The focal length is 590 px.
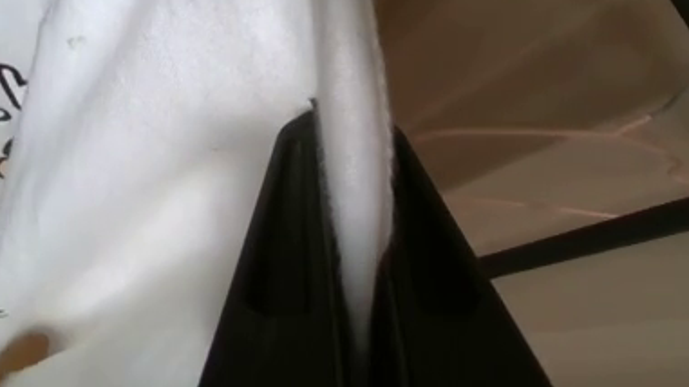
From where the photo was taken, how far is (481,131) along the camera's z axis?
0.714m

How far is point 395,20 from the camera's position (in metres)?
0.754

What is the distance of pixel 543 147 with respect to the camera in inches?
27.05

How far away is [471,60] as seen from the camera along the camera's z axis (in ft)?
2.304

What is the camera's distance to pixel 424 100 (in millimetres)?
786

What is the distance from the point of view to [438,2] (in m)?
0.691

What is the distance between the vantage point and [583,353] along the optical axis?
2.559 ft
